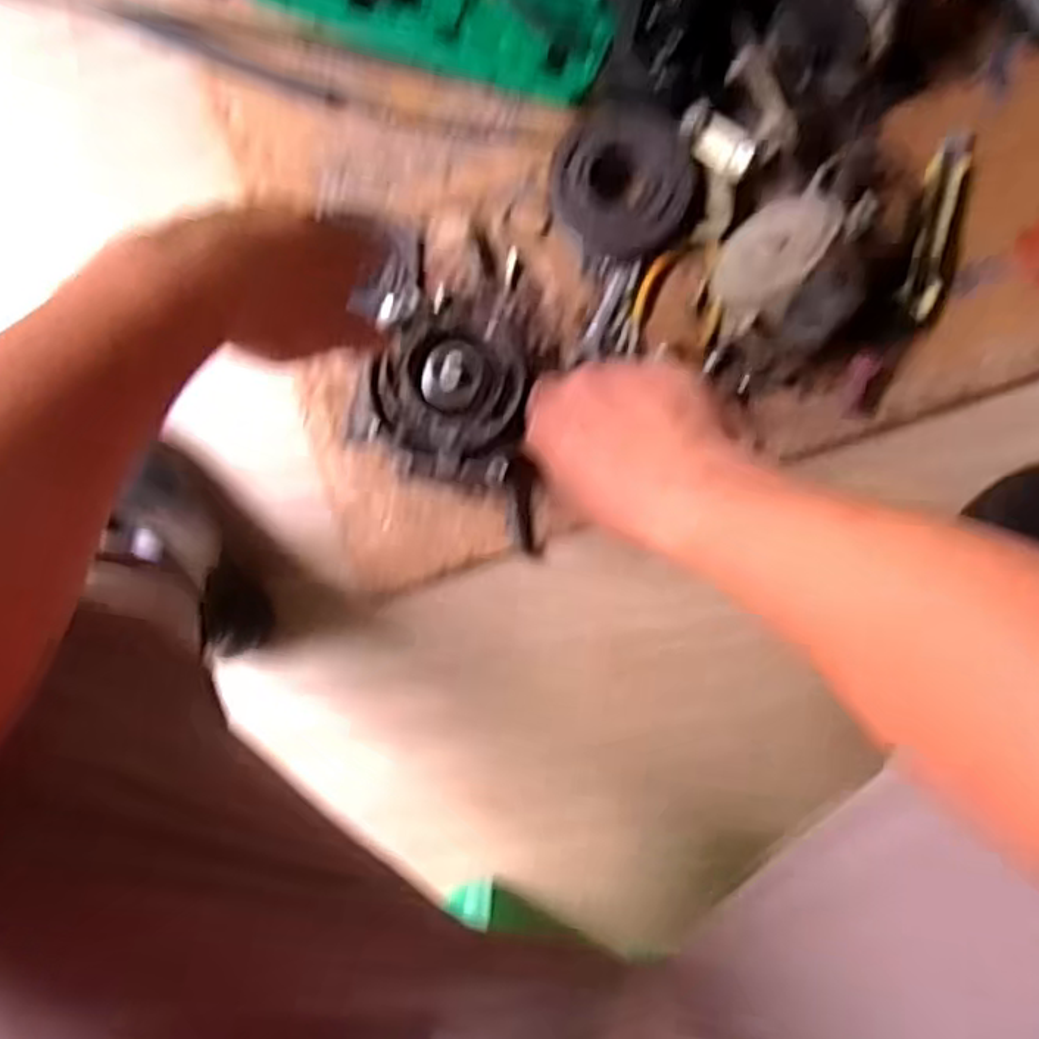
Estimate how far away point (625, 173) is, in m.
0.720
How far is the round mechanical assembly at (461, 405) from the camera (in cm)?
59.9
